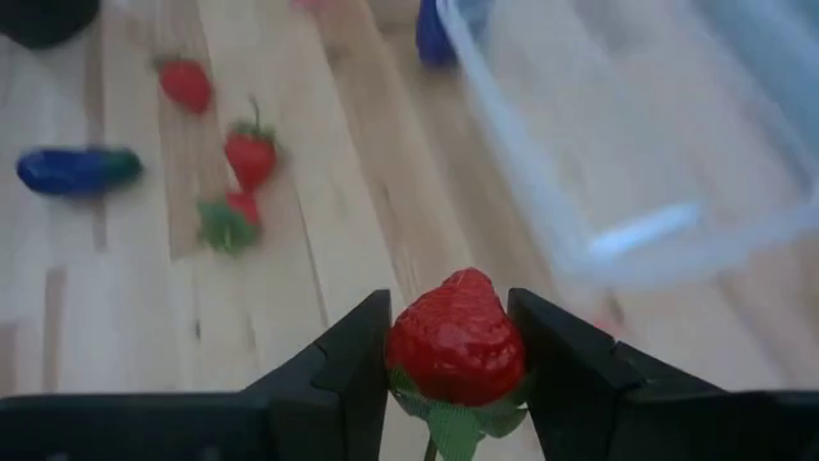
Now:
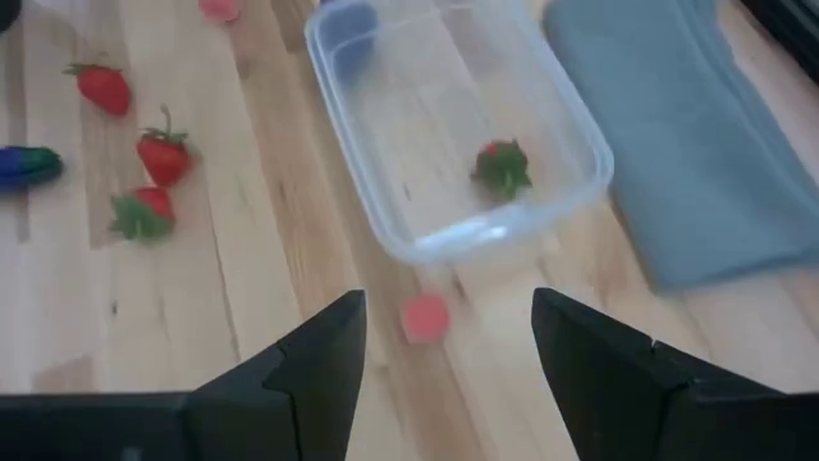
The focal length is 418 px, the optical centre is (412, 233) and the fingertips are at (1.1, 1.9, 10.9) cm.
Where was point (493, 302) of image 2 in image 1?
[655, 324]
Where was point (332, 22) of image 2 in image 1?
out of view
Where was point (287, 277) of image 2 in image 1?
[396, 294]
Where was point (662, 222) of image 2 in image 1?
out of view
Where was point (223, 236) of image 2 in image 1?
[318, 246]
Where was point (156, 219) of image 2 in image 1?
[246, 227]
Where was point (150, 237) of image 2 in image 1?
[237, 247]
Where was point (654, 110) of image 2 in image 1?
out of view
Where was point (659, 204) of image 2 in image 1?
out of view
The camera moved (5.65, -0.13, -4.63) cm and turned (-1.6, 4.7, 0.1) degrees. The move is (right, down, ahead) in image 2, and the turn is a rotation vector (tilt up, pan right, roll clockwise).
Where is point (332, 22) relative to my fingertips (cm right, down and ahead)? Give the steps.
Match in image 1: out of view, so can't triangulate
Depth ≈ 24.9 cm
Right of the camera = (x − centre x) × depth ÷ focal length = (332 − 412) × 24.9 ÷ 418 = -4.8 cm
Down from the camera = (y − centre y) × depth ÷ focal length = (22 − 233) × 24.9 ÷ 418 = -12.6 cm
From the fingertips = (right, down, depth) − fingertips = (-4.8, -12.6, 24.9) − (1.1, 1.9, 10.9) = (-5.9, -14.5, 14.0) cm
Between the fingers? no
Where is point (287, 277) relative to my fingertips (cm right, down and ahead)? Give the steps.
Match in image 1: (396, 294)
Lens distortion: small
Corrected for the turn = (396, 294) rotated by (1.6, -4.7, -0.1) degrees = (362, 283)
Shift in x = 362 − 287 = 75 px
Pixels from centre = 362 − 412 = -50 px
Depth = (focal length × move right − pixels from centre × move ahead) ÷ shift = (418 × 5.65 − (-50) × (-4.63)) ÷ 75 = (2361.7 − 231.5) ÷ 75 = 2130.2 ÷ 75 = 28.4 cm
Right of the camera = (x − centre x) × depth ÷ focal length = (287 − 412) × 28.4 ÷ 418 = -8.5 cm
Down from the camera = (y − centre y) × depth ÷ focal length = (277 − 233) × 28.4 ÷ 418 = 3.0 cm
From the fingertips = (right, down, depth) − fingertips = (-8.5, 3.0, 28.4) − (1.1, 1.9, 10.9) = (-9.6, 1.1, 17.5) cm
Between the fingers? no
